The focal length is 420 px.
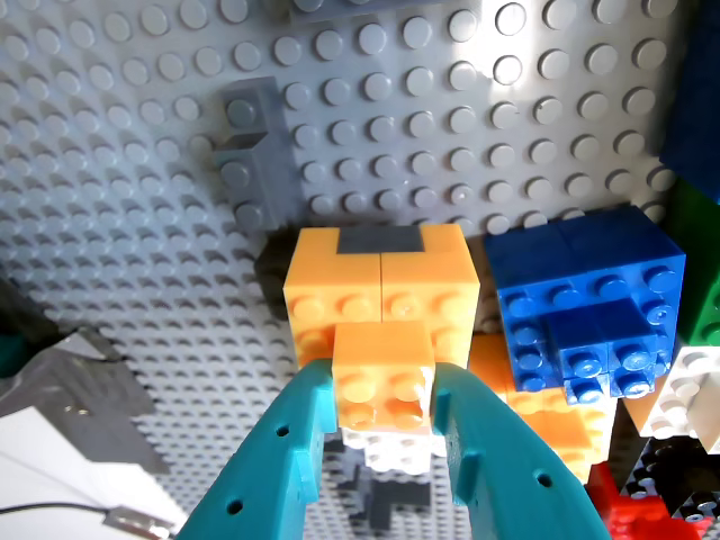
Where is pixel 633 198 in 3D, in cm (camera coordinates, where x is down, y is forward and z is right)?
(-2.0, 8.9, 5.9)

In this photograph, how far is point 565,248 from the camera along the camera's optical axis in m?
0.083

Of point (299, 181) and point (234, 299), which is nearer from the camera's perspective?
point (299, 181)

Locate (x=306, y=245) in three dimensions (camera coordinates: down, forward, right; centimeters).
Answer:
(-1.0, 8.2, -0.8)

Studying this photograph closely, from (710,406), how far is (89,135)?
143mm

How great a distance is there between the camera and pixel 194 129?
3.52 inches

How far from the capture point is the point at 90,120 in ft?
0.297

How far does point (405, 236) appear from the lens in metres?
0.083

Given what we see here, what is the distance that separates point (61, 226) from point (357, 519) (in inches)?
5.32

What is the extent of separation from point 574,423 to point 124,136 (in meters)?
0.118

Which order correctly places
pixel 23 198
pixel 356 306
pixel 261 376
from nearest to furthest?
pixel 356 306 → pixel 23 198 → pixel 261 376

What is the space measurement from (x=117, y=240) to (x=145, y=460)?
0.126 meters

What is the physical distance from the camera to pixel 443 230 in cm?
8.4

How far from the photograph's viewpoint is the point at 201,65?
8.0 cm

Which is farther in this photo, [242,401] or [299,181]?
[242,401]

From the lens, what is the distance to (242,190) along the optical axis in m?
0.074

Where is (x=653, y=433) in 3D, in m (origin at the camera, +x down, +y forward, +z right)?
(0.032, 0.099, 0.071)

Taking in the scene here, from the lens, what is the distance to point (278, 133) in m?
0.081

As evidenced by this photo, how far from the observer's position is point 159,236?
0.109 m

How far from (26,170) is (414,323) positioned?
3.87 inches

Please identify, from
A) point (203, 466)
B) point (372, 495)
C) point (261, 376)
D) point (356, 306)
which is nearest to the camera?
point (356, 306)

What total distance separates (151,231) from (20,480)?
228 millimetres
